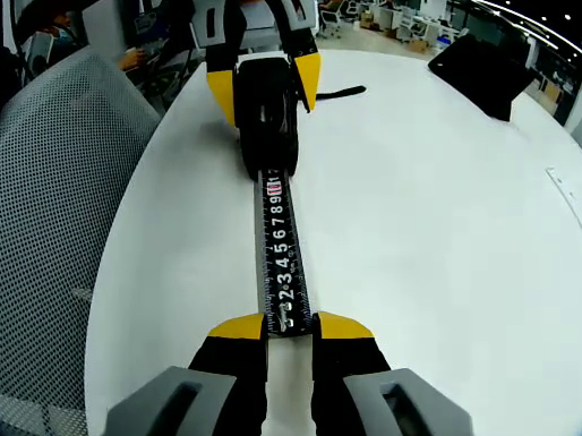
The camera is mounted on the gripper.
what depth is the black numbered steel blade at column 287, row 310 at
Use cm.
11.4cm
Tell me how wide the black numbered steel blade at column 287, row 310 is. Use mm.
25mm
